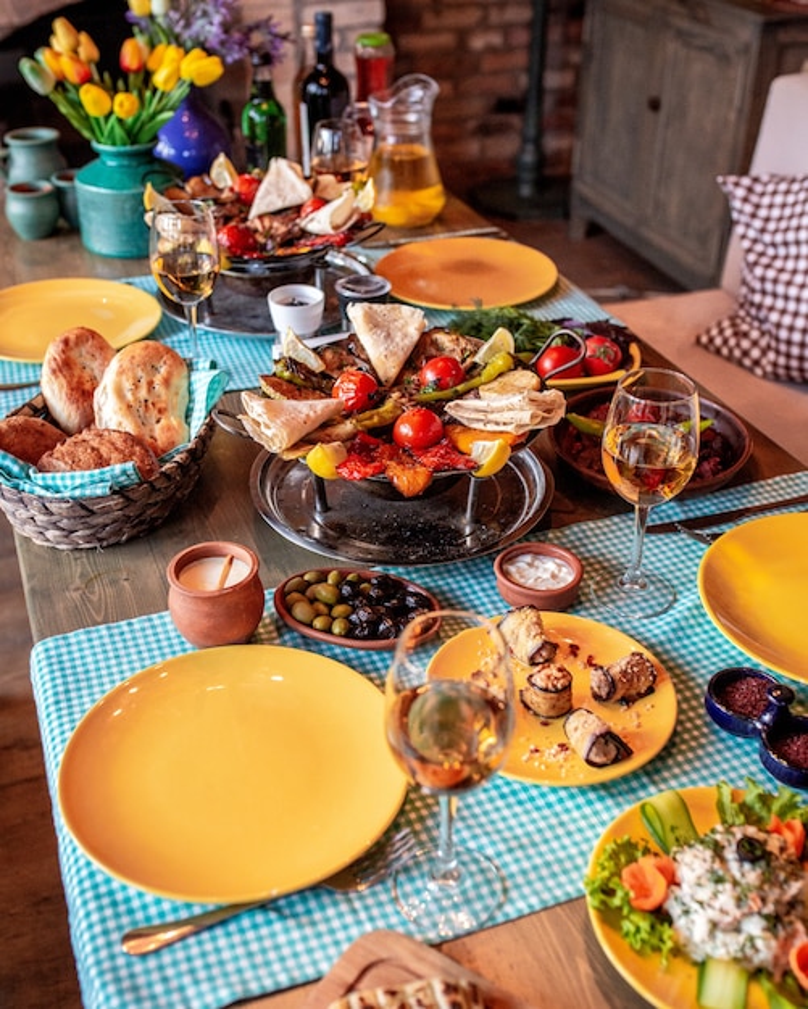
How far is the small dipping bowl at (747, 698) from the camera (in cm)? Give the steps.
Edges: (704, 702), (781, 702)
Real span ~ 7.6 cm
Span in pixels = 781 - 704 = 77 px
Focal length ~ 1100 px
Depth = focal length * real span / span in pixels = 1100 * 7.6 / 77 = 108.6 cm
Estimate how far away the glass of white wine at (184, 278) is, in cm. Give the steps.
Edges: (182, 201), (194, 356)
Real span ~ 22.9 cm
Span in pixels = sqrt((194 - 182)**2 + (356 - 201)**2) = 155 px
Depth = focal length * real span / span in pixels = 1100 * 22.9 / 155 = 162.5 cm
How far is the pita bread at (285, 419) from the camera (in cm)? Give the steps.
Edges: (241, 400), (343, 408)
Real span ~ 11.8 cm
Span in pixels = sqrt((343 - 241)**2 + (408 - 400)**2) = 102 px
Depth = focal length * real span / span in pixels = 1100 * 11.8 / 102 = 127.3 cm
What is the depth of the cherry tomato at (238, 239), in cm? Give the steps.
Edges: (218, 241), (259, 241)
Real span ~ 6.8 cm
Span in pixels = 259 - 218 = 41 px
Depth = focal length * real span / span in pixels = 1100 * 6.8 / 41 = 182.4 cm
